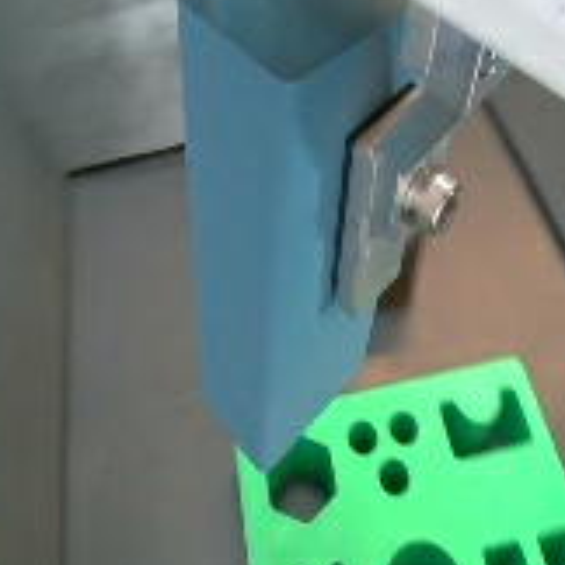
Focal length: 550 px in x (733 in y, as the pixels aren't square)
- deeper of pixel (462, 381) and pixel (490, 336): pixel (490, 336)
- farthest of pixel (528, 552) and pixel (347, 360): pixel (528, 552)
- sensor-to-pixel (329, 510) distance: 37 cm
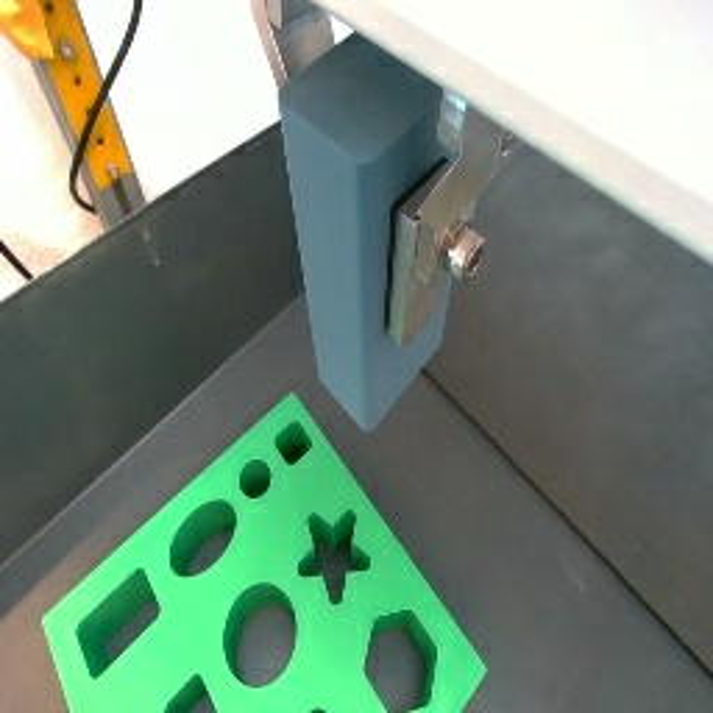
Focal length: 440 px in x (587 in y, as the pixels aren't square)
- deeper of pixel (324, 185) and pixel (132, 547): pixel (132, 547)
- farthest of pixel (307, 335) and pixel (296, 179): pixel (307, 335)
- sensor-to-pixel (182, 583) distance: 33 cm
